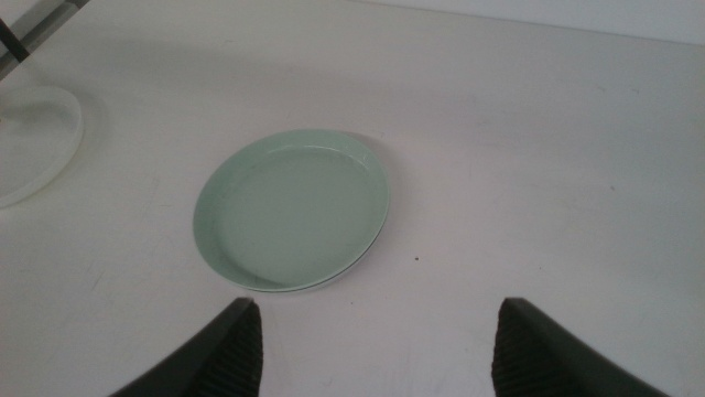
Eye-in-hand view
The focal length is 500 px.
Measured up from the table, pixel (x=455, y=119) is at 0.0 centimeters.
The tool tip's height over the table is 28.0 centimeters.
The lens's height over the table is 39.4 centimeters.
